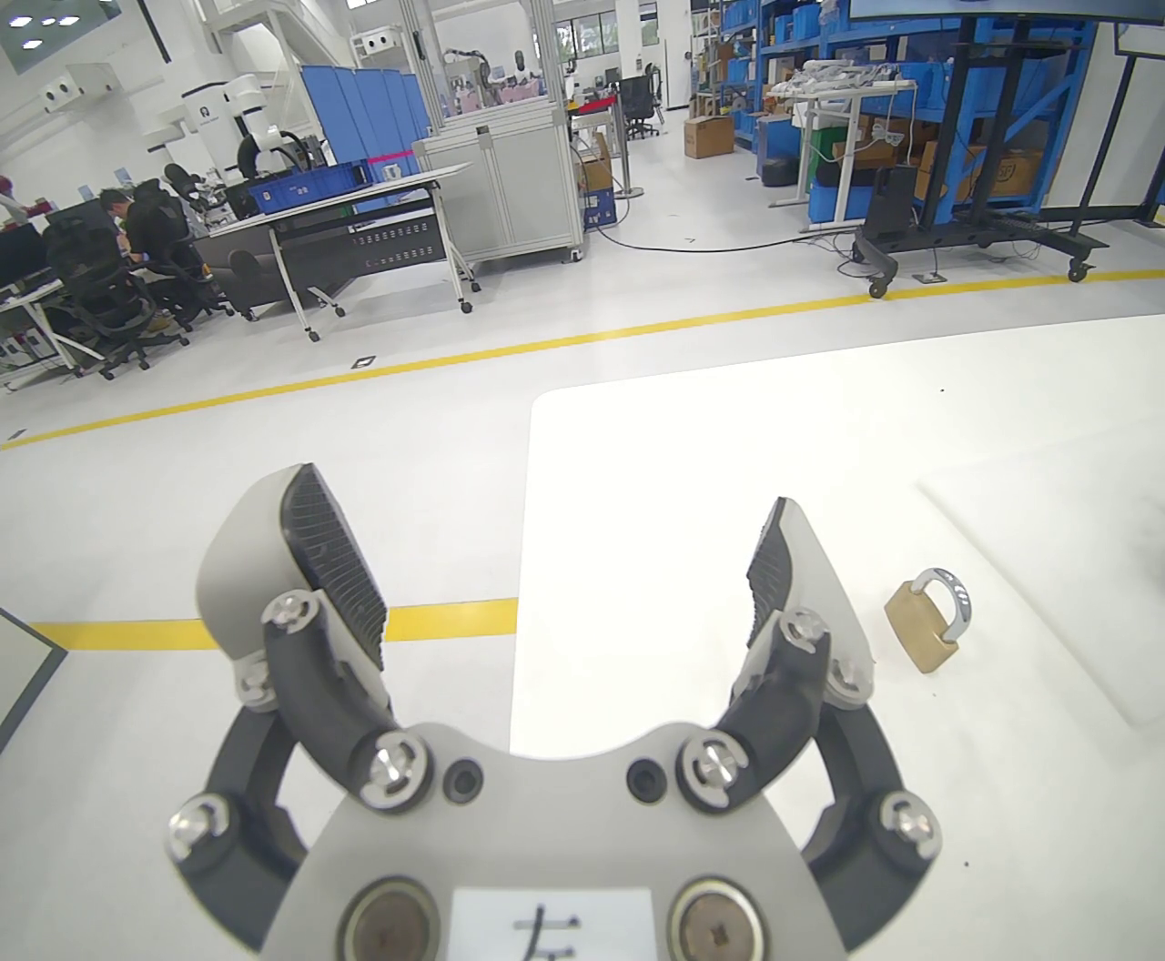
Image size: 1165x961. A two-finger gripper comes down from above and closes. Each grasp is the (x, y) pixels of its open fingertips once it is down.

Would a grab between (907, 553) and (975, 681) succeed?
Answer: Yes

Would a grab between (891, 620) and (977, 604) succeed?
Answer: Yes

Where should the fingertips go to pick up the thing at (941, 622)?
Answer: [[890, 554], [978, 680]]

